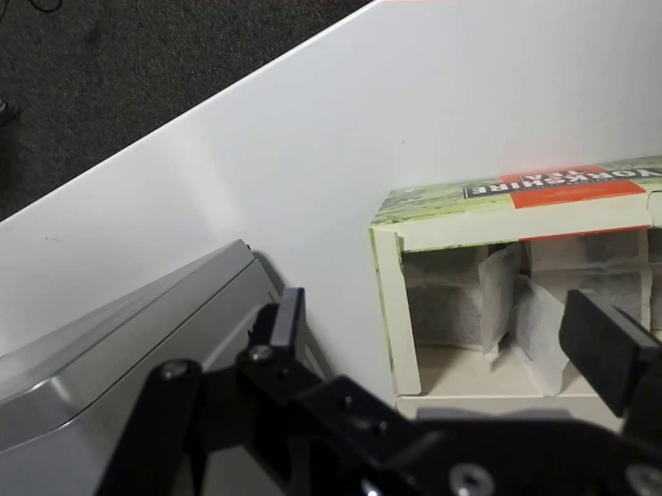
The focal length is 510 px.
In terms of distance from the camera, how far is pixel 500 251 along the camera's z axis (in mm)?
358

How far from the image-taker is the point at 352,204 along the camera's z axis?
1.425ft

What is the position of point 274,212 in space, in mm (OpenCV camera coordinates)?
(-51, -32, 454)

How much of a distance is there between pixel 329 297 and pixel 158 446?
38.3 centimetres

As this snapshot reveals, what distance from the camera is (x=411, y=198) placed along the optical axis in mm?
371

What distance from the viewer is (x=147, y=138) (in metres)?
0.457

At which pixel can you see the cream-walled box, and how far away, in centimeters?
[400,311], 33.0 centimeters

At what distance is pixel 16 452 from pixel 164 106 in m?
1.248

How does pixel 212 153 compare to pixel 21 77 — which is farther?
pixel 21 77

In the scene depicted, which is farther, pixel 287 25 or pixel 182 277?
pixel 287 25

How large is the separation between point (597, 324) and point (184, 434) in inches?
4.56

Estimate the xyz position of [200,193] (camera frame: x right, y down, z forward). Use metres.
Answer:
(-0.119, -0.050, 0.463)

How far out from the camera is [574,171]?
14.09 inches

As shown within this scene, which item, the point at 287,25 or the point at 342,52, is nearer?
the point at 342,52

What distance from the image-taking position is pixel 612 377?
0.446ft

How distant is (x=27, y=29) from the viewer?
142.5 centimetres

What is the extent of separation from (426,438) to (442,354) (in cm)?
33.1

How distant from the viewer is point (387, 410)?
3.58 inches
